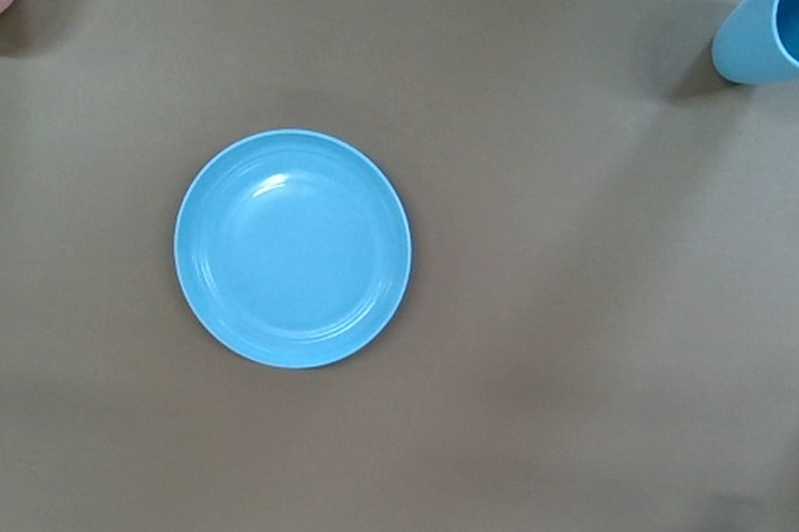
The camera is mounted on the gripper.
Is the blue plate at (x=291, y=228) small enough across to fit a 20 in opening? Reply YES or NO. YES
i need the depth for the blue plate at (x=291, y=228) 548 mm
